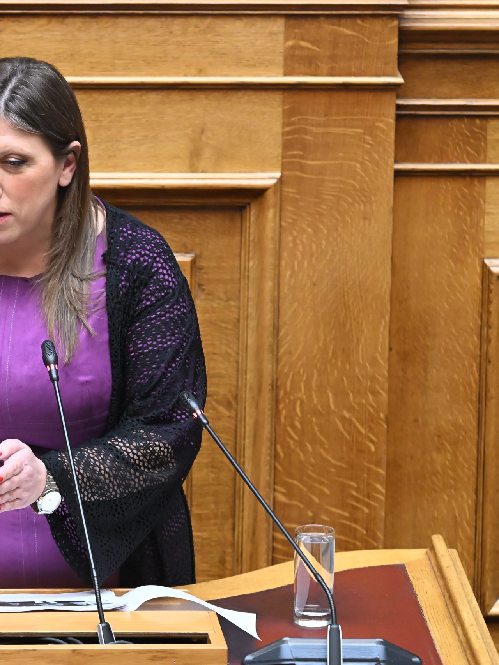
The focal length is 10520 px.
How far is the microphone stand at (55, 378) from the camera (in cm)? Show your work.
Edge pixels: (47, 339), (108, 645)
Actual size across the view ≈ 40.9 cm
Apparent size = √((108 − 47)² + (645 − 339)²) = 312 px
Distance = focal length × actual size ÷ apparent size = 10520 × 40.9 ÷ 312 = 1379.1 cm
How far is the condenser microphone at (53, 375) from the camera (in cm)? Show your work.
Edge pixels: (47, 340), (106, 643)
Actual size across the view ≈ 40.6 cm
Apparent size = √((106 − 47)² + (643 − 340)²) = 309 px
Distance = focal length × actual size ÷ apparent size = 10520 × 40.6 ÷ 309 = 1382.2 cm
